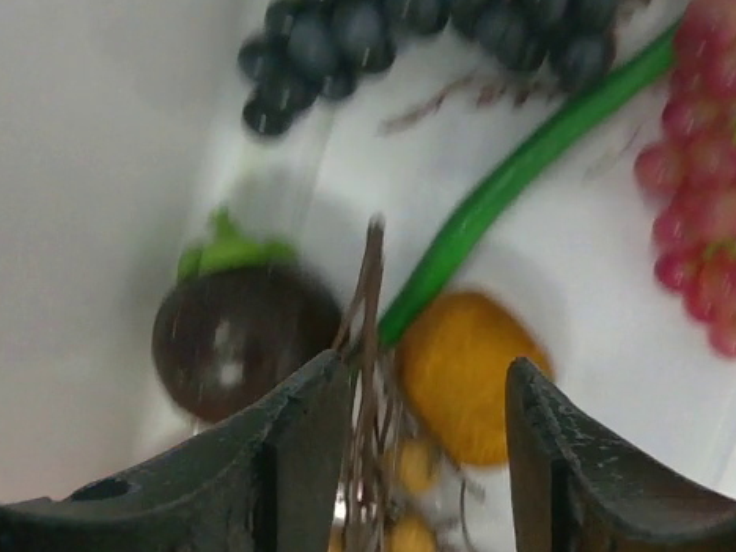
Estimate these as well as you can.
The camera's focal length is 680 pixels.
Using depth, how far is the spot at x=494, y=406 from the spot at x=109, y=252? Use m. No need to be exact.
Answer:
about 0.13 metres
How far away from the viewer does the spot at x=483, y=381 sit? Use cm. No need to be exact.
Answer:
about 23 centimetres
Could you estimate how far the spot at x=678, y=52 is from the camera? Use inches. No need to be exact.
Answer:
about 9 inches
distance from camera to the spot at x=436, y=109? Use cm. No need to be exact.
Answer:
about 26 centimetres
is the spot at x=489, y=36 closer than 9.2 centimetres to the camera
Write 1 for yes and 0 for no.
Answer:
0
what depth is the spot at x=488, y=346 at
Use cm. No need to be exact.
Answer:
about 23 centimetres
